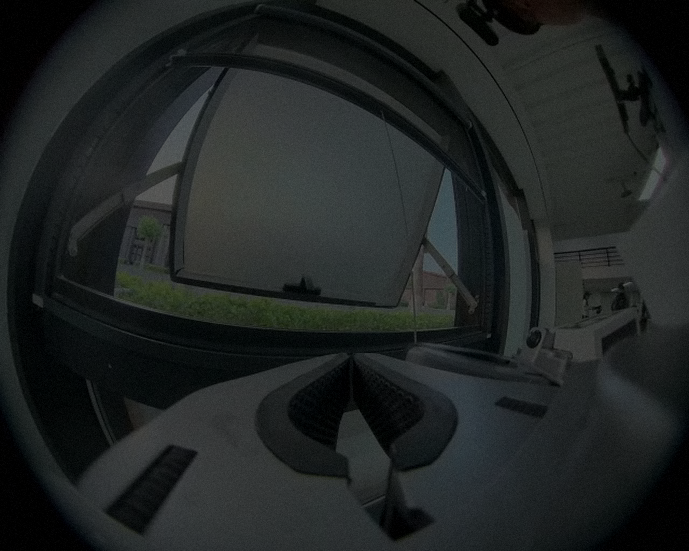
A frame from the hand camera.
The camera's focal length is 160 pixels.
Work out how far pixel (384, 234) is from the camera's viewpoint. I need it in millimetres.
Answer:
564 mm
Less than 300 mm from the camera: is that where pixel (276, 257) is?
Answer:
no
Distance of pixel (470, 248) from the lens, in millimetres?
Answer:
433 mm
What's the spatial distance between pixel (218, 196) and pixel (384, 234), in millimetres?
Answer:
525 mm
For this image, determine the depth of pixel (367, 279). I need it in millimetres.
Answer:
587 mm
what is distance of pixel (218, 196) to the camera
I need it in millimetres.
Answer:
334 mm
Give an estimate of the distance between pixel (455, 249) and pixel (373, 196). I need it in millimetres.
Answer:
334 mm
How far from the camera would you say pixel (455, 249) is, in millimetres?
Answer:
495 mm
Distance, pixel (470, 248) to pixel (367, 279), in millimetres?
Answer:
360 mm
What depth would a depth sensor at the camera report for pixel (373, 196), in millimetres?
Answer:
505 mm
